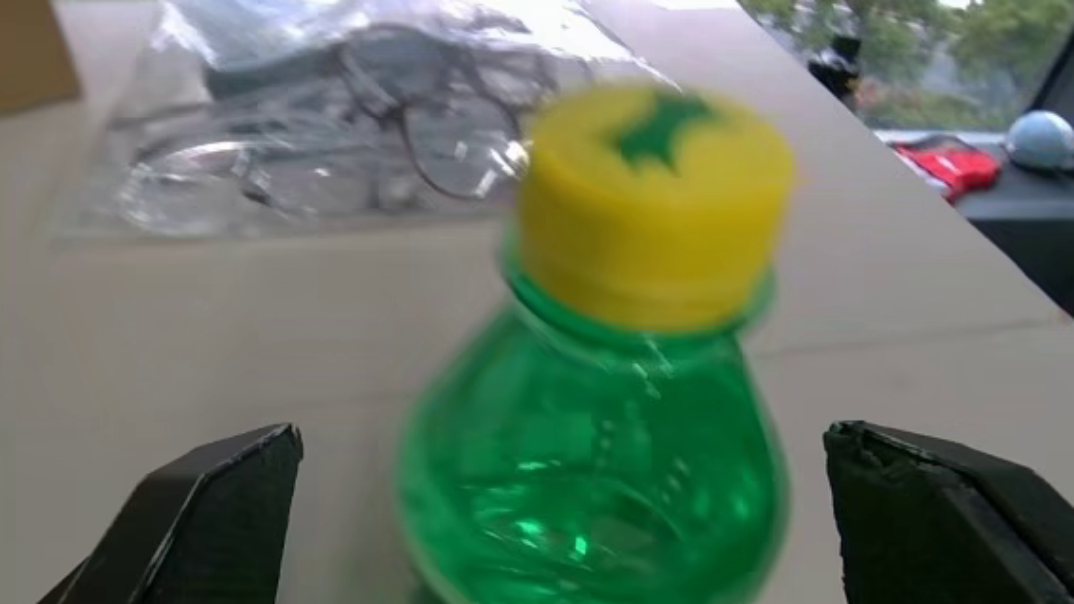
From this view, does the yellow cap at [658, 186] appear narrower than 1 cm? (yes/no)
No
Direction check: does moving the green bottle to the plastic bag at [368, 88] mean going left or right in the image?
Left
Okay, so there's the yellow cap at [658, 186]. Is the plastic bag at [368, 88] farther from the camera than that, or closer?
Farther
